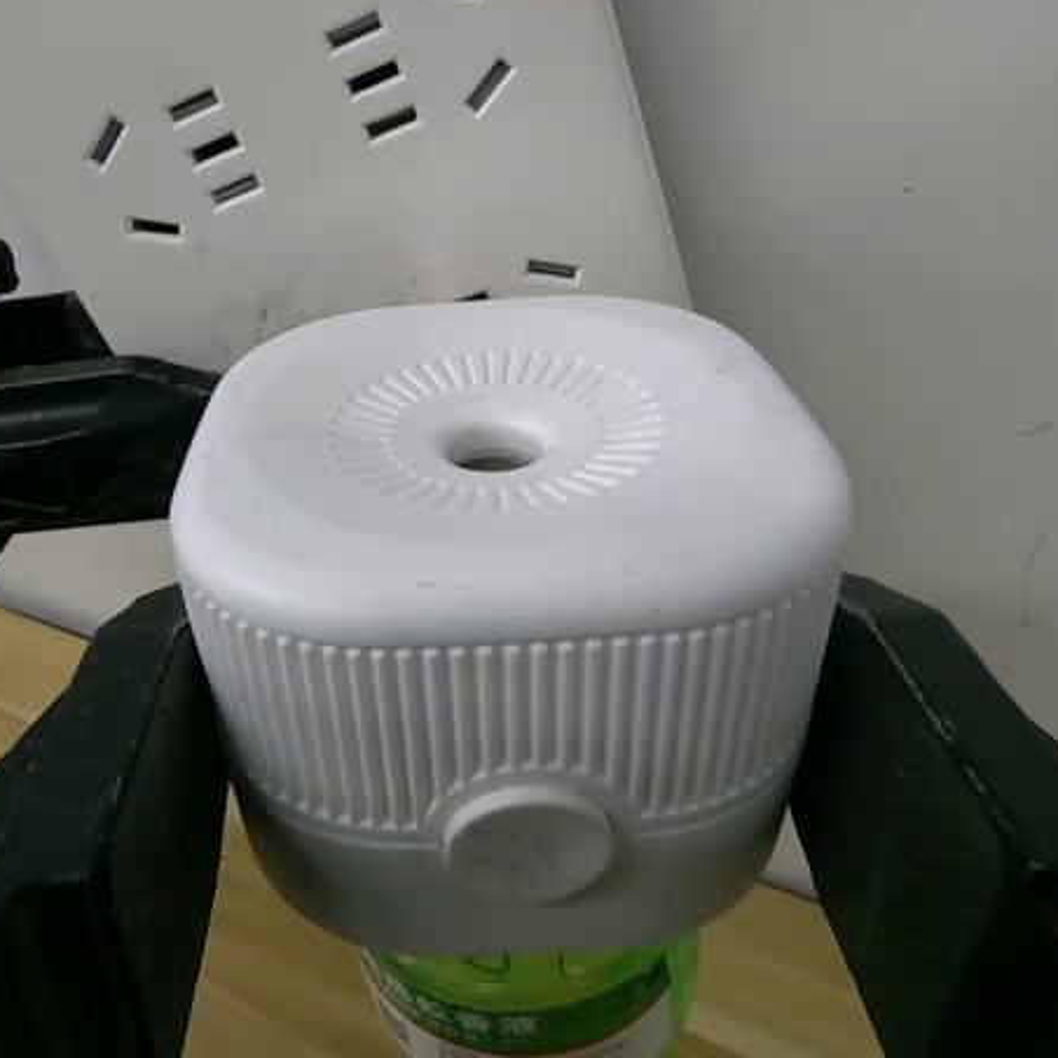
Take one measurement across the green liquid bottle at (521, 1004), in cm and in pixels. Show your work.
Physical span: about 3.4 cm
Edges: (383, 1012), (691, 995)
Span in the image = sqrt((691 - 383)^2 + (1012 - 995)^2) = 308 px
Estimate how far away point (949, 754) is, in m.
0.064
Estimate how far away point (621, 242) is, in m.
0.135
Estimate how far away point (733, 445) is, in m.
0.076
